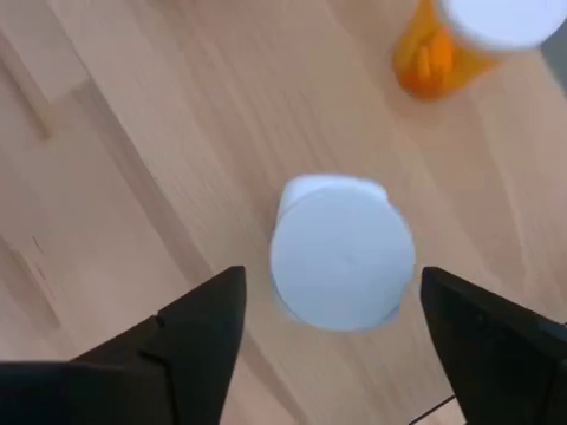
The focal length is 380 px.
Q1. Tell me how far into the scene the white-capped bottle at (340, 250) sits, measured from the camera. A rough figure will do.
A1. 10 centimetres

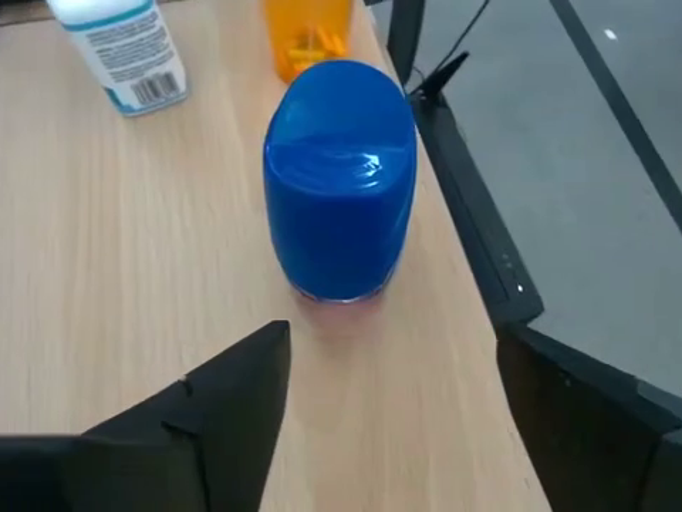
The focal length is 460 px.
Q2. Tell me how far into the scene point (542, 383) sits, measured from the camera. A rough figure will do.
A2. 8 centimetres

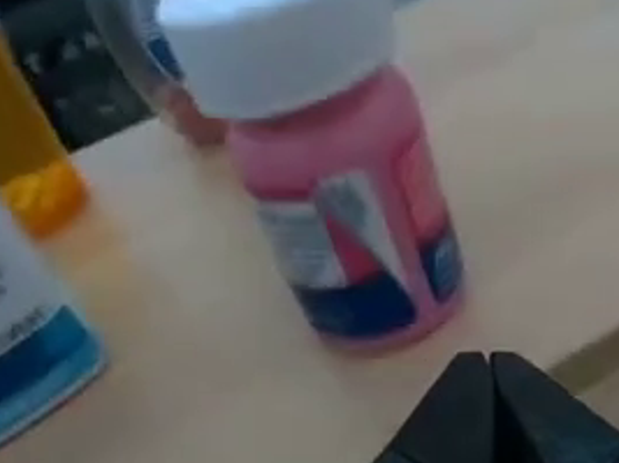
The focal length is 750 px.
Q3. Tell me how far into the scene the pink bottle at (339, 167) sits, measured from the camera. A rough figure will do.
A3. 13 centimetres

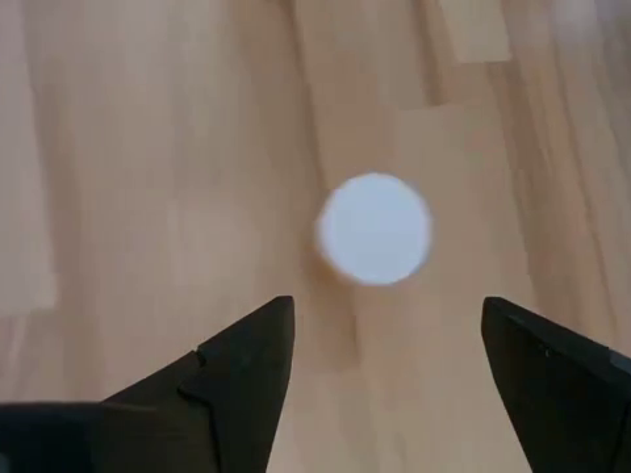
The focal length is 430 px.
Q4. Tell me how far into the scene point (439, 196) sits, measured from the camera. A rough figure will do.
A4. 24 centimetres

